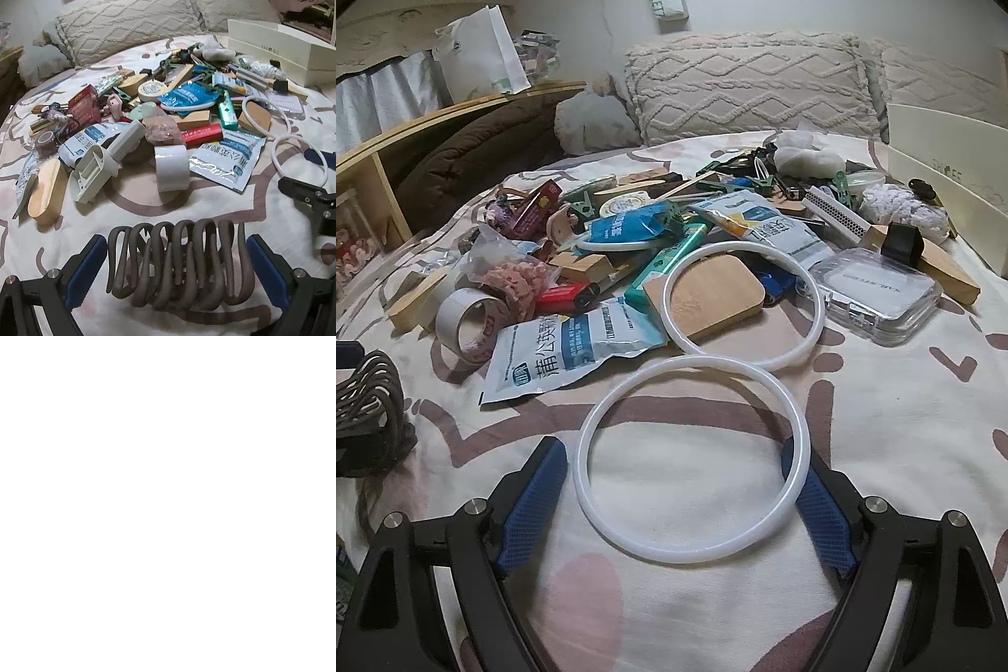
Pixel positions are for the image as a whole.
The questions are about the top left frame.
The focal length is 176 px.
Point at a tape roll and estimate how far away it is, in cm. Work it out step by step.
Location: (170, 168)
Endpoints: (170, 145), (175, 190)
Size in pixels = sqrt((175 - 170)^2 + (190 - 145)^2) = 45 px
Physical size: about 4.1 cm
Distance = focal length * physical size / size in pixels = 176 * 4.1 / 45 = 16.0 cm
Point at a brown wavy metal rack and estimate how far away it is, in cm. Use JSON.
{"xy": [180, 266], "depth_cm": 9.7}
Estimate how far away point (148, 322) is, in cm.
11.0
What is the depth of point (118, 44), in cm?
56.4
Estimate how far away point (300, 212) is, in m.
0.139
